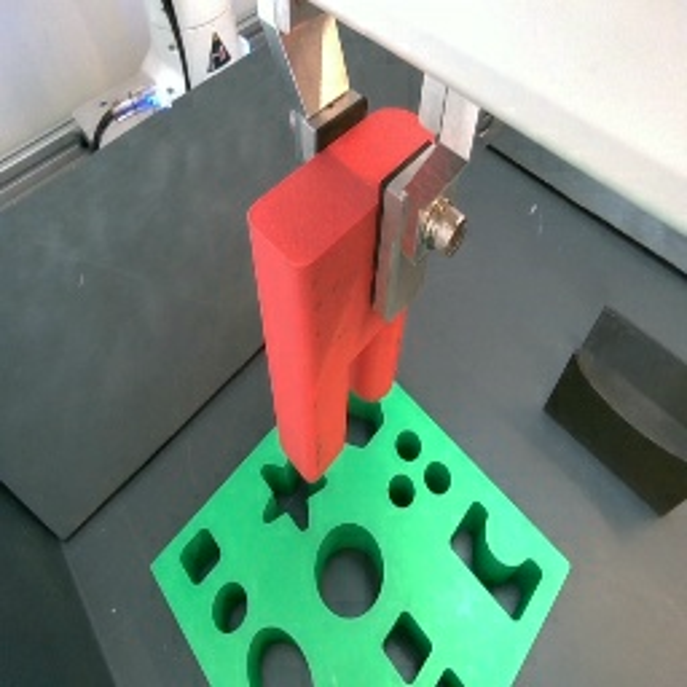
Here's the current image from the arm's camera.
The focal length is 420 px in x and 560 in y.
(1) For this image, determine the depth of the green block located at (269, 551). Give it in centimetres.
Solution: 32.9
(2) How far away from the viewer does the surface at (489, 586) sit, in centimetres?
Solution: 35.0
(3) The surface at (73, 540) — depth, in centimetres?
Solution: 39.1
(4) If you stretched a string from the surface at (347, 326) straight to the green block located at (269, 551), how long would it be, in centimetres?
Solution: 23.3
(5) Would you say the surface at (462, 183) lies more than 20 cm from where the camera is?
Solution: Yes
